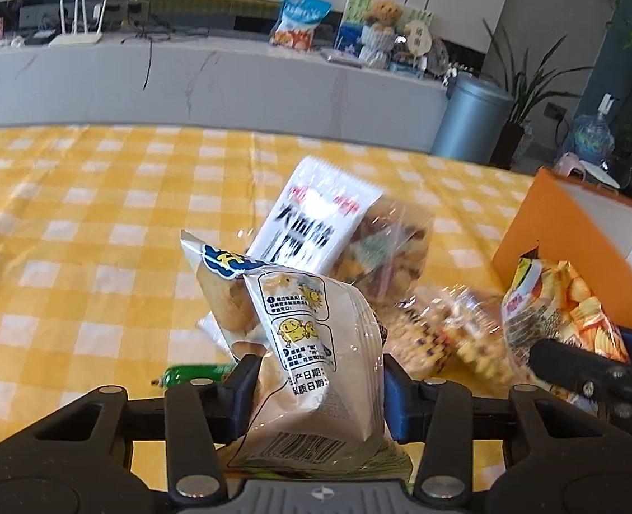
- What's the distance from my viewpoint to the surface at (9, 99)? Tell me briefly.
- Roughly 120 centimeters.
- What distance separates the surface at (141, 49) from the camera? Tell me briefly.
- Roughly 125 centimeters from the viewpoint.
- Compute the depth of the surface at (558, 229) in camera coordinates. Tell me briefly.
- Roughly 31 centimeters.
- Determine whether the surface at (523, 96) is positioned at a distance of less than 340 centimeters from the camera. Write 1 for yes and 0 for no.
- 1
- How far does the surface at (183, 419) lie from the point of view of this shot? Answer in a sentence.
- The surface at (183, 419) sits about 8 centimeters away.
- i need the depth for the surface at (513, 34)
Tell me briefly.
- 170 centimeters.
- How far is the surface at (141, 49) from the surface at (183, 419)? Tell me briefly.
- Around 152 centimeters, point to point.
